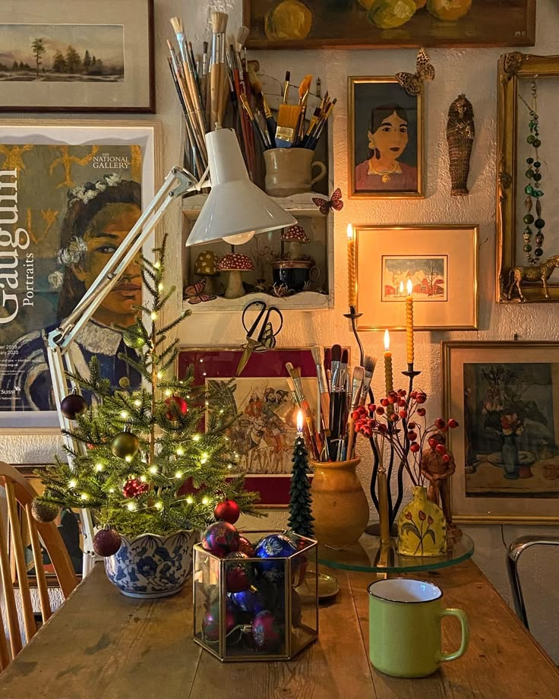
Q: Tell me the distance from the viewpoint to the blue and white ceramic pot seen at (152, 564). In cm, please. Reply in plain English.
A: Around 155 cm.
Q: What's the spatial distance between the bunch of paintbrushes seen at (333, 403) and the glass terrarium box seen at (257, 599), in cm? Reply in plain English.
A: approx 48 cm
Q: Please report the distance between the lens and the glass terrarium box seen at (257, 599). In cm, please. Reply in plain English.
A: Roughly 138 cm.
Q: Depth ordering question: the beaded necklace seen at (534, 186) in front of the green enamel mug seen at (409, 627) relative to the camera? Return a boolean.
A: False
Q: How far does the bunch of paintbrushes seen at (333, 403) lie from the point of view of this shot, in cm? Reply in plain English.
A: I'd estimate 179 cm.
Q: Work out how far the point at (366, 147) is from the camera's viewpoint. In cm, please. Reply in plain English.
A: Close to 193 cm.
Q: Range to the point at (26, 231), in cm? Reply in plain English.
A: I'd say 195 cm.
